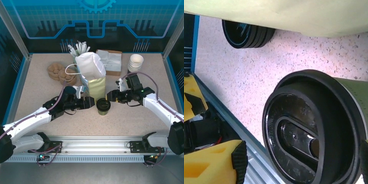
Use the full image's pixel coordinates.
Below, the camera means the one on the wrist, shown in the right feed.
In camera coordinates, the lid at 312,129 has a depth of 121 mm.
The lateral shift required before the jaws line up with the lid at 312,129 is 6 mm to the right.
